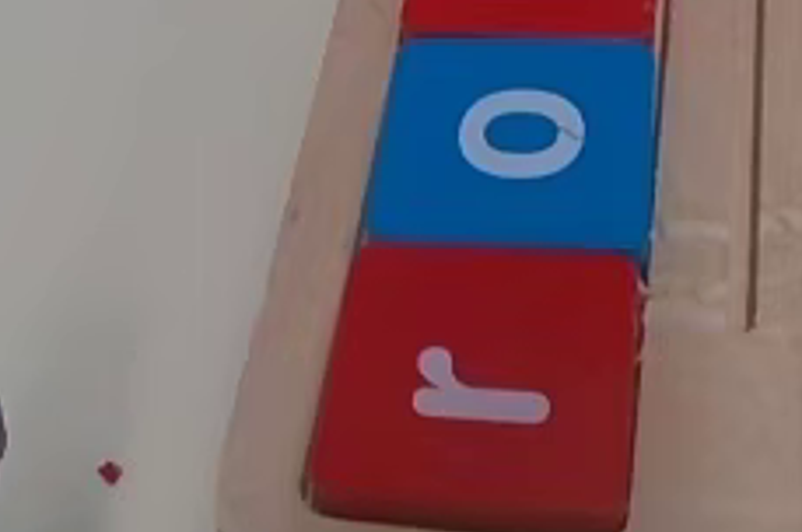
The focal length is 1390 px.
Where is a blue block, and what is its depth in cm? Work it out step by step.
Location: (513, 145)
Edge pixels: (384, 130), (652, 154)
Size in pixels = √((652 − 384)² + (154 − 130)²) = 269 px
Physical size ≈ 2.8 cm
Distance from the camera = focal length × physical size / size in pixels = 1390 × 2.8 / 269 = 14.5 cm
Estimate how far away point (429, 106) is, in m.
0.149
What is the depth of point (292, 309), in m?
0.143
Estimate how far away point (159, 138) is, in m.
0.167
